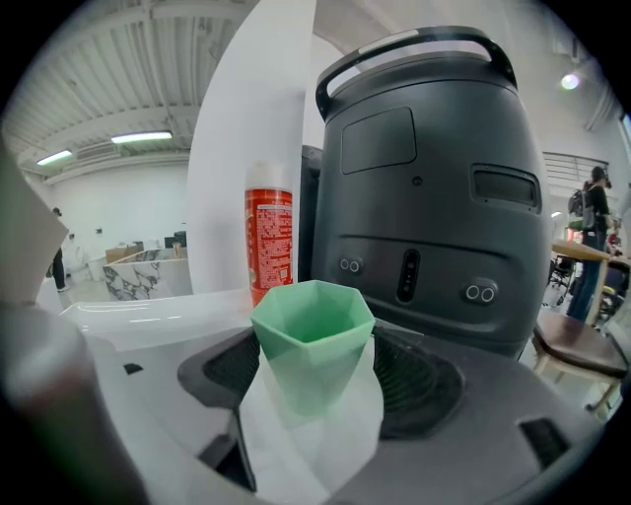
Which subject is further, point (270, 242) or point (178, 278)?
point (178, 278)

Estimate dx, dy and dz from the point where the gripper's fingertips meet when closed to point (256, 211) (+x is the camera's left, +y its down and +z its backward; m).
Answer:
(0.056, -0.099, -0.044)

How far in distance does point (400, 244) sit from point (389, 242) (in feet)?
0.063

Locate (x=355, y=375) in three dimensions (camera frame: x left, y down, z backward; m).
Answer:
(-0.037, 0.111, -0.112)

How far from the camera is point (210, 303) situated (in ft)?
0.687

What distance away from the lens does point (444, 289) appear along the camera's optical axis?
7.16 inches

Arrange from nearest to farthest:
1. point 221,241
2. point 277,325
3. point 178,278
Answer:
point 277,325
point 221,241
point 178,278

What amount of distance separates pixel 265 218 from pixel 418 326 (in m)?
0.284

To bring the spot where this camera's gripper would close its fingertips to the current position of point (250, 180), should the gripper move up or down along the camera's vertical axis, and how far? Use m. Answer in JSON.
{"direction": "up", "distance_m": 0.137}

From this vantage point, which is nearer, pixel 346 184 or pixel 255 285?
pixel 255 285

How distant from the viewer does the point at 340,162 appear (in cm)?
30.0

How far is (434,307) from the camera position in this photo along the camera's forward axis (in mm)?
192

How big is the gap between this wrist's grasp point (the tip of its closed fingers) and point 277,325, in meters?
0.024

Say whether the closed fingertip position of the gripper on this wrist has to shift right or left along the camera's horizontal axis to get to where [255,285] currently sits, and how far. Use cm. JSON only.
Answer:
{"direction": "left", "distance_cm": 6.4}

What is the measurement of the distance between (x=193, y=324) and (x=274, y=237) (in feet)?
0.534

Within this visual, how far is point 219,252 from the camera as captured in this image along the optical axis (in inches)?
10.27

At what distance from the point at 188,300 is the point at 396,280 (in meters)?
0.358

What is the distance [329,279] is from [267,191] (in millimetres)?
257

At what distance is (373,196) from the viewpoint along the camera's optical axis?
0.254m

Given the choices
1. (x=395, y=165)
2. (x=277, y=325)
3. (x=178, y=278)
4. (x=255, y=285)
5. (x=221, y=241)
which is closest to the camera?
(x=277, y=325)

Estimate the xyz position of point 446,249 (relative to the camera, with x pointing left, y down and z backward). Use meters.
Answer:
(-0.193, -0.008, -0.178)

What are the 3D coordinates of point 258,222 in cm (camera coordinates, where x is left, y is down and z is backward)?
(6.1, -3.4, -15.2)

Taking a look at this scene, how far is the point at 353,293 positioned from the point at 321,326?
0.117 ft

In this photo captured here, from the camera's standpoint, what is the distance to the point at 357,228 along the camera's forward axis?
11.30 inches

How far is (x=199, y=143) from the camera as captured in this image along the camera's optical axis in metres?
0.198

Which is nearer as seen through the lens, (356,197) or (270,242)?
(270,242)

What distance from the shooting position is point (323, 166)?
352mm
